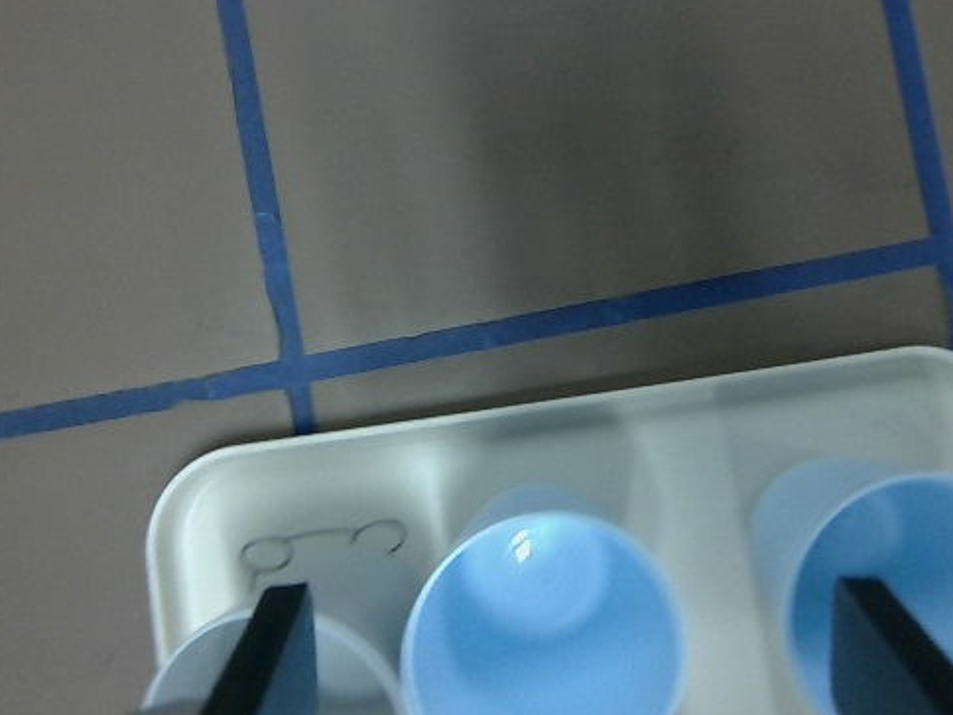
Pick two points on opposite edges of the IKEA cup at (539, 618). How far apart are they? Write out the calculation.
Actual span ≈ 7.7 cm
Opposite edges: (410, 618), (680, 618)
Apparent span = 680 - 410 = 270 px
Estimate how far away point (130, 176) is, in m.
0.323
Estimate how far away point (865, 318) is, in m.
0.323
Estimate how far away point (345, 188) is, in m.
0.323
